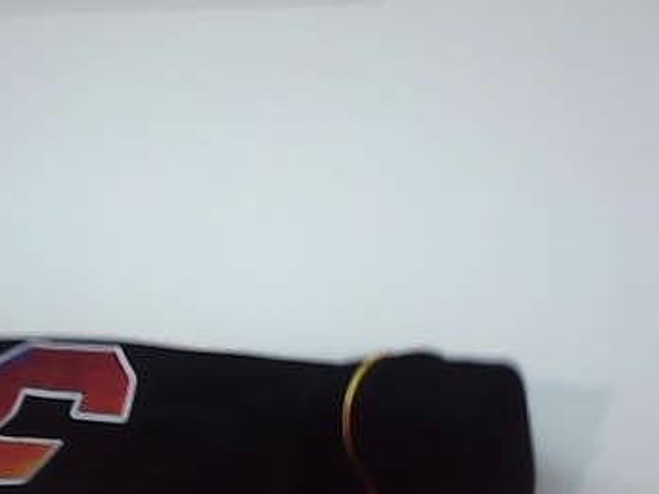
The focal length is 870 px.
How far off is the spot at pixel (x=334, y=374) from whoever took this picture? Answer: 27.1 centimeters
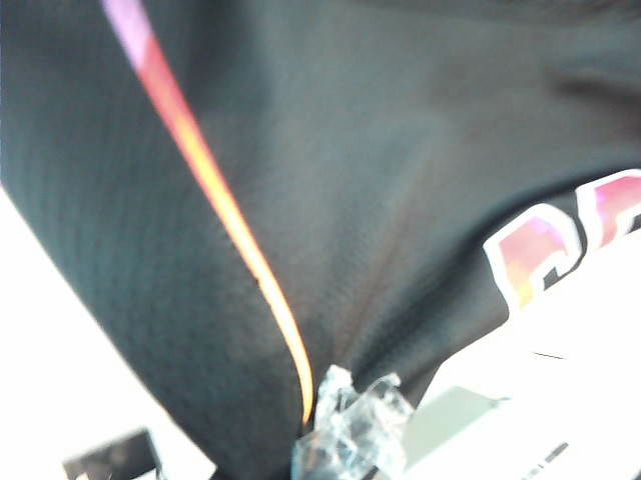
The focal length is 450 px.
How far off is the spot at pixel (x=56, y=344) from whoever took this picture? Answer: 13.8 centimeters
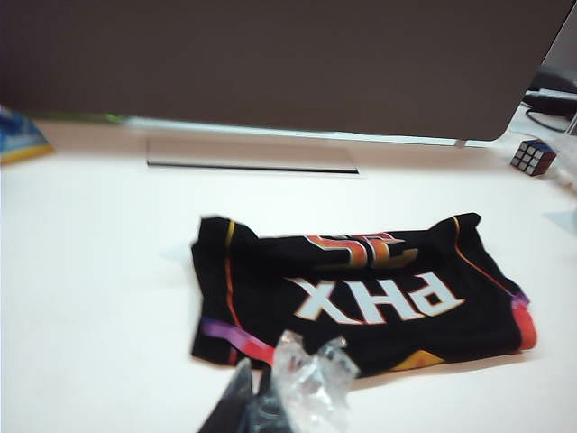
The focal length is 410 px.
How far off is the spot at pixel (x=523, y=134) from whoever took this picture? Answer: 113.8 centimeters
